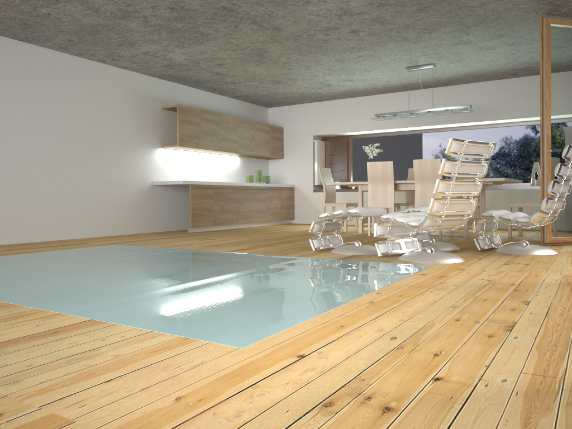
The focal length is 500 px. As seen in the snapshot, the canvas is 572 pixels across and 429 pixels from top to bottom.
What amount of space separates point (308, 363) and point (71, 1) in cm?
459

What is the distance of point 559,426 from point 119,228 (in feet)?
22.4

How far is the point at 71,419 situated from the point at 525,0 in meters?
5.26

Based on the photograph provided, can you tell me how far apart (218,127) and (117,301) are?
20.6ft

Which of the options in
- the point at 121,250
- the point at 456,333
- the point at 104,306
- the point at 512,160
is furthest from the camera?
the point at 512,160

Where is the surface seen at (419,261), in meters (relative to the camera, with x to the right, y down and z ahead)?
(1.07, 0.50, 3.99)

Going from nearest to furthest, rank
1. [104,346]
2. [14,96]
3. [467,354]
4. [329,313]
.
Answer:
[467,354]
[104,346]
[329,313]
[14,96]

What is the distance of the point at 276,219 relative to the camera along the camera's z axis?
9.65 metres

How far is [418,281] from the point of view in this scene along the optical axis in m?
3.09

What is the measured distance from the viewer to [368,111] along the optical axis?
30.7 feet

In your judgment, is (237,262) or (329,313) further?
(237,262)

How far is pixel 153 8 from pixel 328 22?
6.06ft

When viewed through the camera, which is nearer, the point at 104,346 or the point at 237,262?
the point at 104,346

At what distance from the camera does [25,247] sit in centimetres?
545

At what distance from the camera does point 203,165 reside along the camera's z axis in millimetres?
8794

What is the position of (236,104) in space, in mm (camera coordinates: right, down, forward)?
(-961, -1844, 9622)

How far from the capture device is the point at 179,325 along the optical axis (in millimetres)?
2061

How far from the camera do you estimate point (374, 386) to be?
1.38 metres

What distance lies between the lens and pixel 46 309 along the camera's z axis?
2383 millimetres

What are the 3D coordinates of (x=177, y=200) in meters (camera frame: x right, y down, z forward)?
(-1.80, 0.01, 8.26)

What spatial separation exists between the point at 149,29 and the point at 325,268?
3601mm

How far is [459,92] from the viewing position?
27.8ft

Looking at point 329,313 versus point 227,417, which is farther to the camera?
point 329,313
